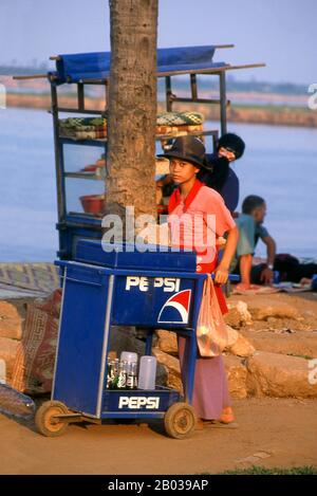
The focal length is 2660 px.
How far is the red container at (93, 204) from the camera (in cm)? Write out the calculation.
Edges: (79, 199), (104, 199)
Actual size ≈ 24.9 cm
Size in pixels = 104 − 79 = 25 px
Distance from the camera = focal length × actual size / size in pixels = 2660 × 24.9 / 25 = 2649.4 cm
